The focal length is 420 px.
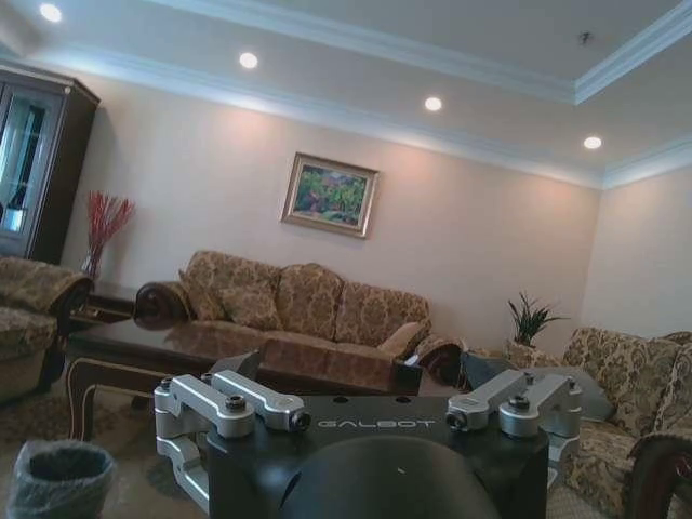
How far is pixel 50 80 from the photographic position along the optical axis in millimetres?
3280

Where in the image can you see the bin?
(60, 476)

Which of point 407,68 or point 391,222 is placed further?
point 391,222

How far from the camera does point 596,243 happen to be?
160.57 inches

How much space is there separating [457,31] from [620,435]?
250.7 centimetres

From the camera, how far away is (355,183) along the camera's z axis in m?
3.921

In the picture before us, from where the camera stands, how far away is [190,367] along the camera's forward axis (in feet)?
5.571

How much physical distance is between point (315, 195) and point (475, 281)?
5.611 feet

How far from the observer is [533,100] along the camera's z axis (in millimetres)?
3140

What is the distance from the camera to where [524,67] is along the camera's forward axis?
2.972 m

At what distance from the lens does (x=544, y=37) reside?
2.620m

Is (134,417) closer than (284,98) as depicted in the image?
Yes

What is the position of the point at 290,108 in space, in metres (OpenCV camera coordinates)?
(-0.466, -1.408, 3.900)

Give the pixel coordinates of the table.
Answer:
(213, 356)

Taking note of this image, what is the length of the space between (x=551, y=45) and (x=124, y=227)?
3.593 meters

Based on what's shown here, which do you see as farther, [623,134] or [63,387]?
[623,134]

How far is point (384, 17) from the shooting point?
2.739 metres

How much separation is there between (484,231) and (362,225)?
117.9cm

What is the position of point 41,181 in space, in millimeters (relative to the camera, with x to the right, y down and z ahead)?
(-2350, -629, 3295)
